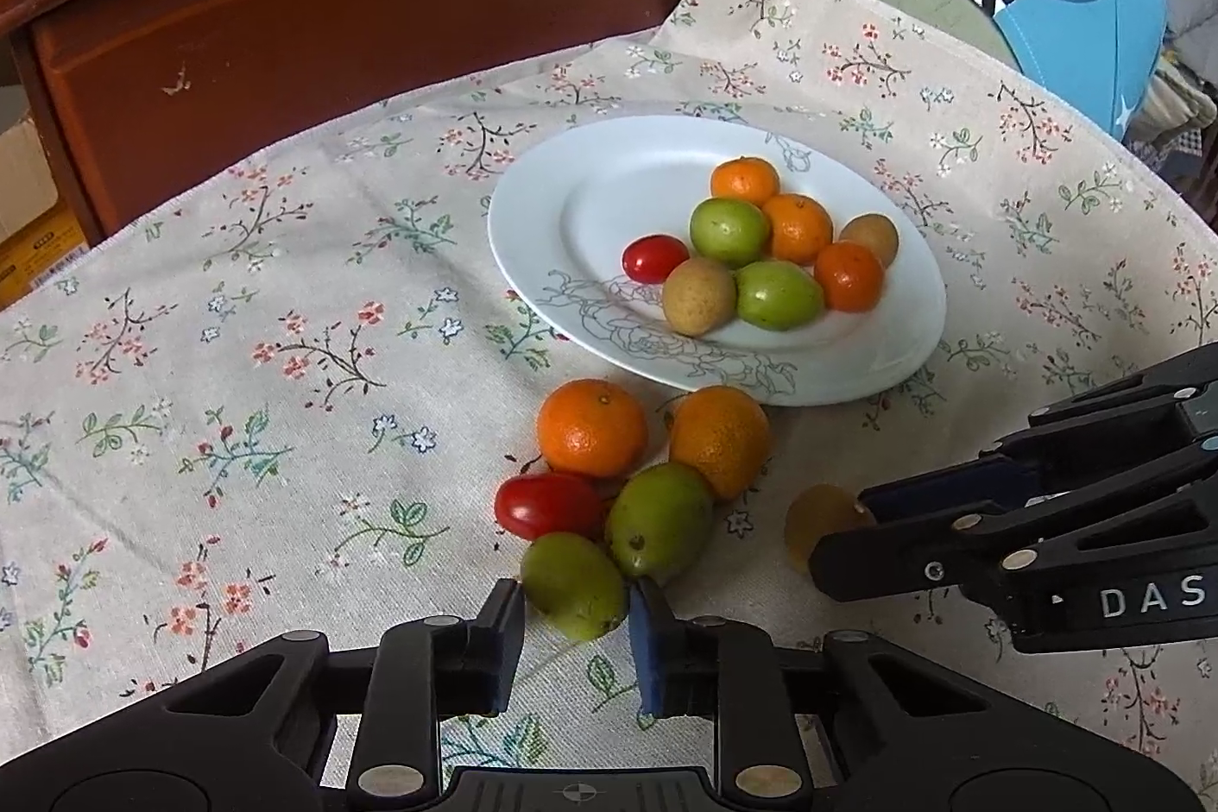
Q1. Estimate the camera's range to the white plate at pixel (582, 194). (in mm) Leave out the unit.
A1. 284

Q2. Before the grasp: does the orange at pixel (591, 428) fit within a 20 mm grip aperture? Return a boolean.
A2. False

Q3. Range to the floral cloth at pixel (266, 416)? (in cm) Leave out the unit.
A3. 21.0

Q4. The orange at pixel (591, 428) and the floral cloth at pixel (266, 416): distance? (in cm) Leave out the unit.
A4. 11.7

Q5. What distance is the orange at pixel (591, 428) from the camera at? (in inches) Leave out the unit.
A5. 7.4

